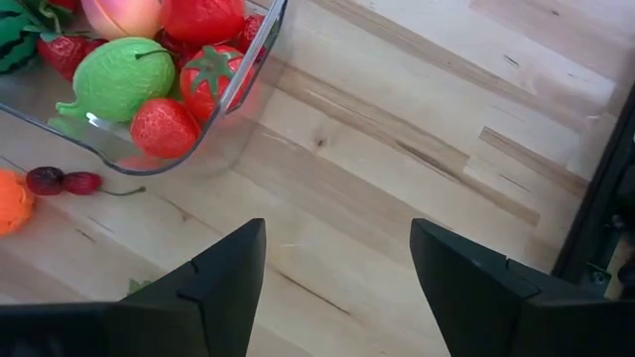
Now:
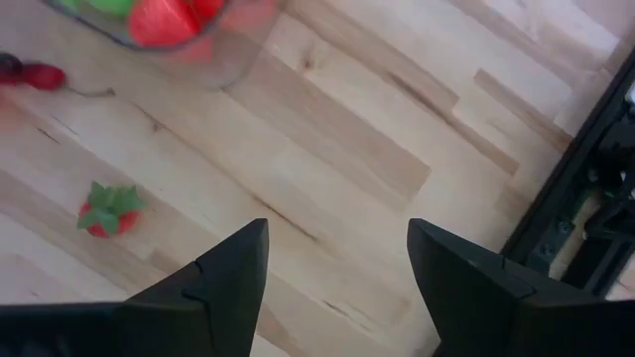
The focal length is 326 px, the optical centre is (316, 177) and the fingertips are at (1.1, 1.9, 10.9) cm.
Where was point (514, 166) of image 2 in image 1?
[535, 216]
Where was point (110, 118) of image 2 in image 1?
[142, 212]
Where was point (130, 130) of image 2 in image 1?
[160, 222]
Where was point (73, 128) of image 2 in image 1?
[108, 226]
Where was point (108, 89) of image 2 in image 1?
[140, 187]
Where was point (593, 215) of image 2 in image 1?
[626, 263]
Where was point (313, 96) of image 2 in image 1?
[329, 172]
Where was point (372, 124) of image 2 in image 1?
[388, 191]
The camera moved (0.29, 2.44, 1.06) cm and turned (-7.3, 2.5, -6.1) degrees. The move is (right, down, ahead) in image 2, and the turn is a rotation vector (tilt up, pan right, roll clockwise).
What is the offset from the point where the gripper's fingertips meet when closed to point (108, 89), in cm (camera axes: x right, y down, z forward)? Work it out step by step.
Same point in image 1: (140, 187)
Lens distortion: small
With the camera's turn undone = (140, 187) rotated by (7.3, -2.5, 6.1) degrees = (122, 125)
Parallax in y = 125 - 89 = 36 px
Pixels from centre = 125 - 177 = -52 px
Depth = (focal length · move down - pixels from centre · move ahead) / parallax = (326 · 2.44 - (-52) · 1.06) / 36 = (795.44 - (-55.12)) / 36 = 850.56 / 36 = 23.6 cm
Right of the camera ≈ -15.2 cm
Down from the camera ≈ -6.5 cm
From the fingertips = (right, down, depth) - fingertips = (-15.2, -6.5, 23.6) - (1.1, 1.9, 10.9) = (-16.3, -8.4, 12.7) cm
If I closed now, would that point be between the fingertips? no
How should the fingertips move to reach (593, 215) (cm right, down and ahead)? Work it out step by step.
Same point in image 1: (626, 263)
Lens distortion: small
With the camera's turn undone = (626, 263) rotated by (7.3, -2.5, 6.1) degrees = (584, 247)
Parallax in y = 247 - 215 = 32 px
Pixels from centre = 247 - 177 = 70 px
Depth = (focal length · move down - pixels from centre · move ahead) / parallax = (326 · 2.44 - 70 · 1.06) / 32 = (795.44 - 74.2) / 32 = 721.24 / 32 = 22.5 cm
Right of the camera ≈ 19.5 cm
Down from the camera ≈ 2.7 cm
From the fingertips = (right, down, depth) - fingertips = (19.5, 2.7, 22.5) - (1.1, 1.9, 10.9) = (18.4, 0.8, 11.6) cm
If I closed now, would that point be between the fingertips? no
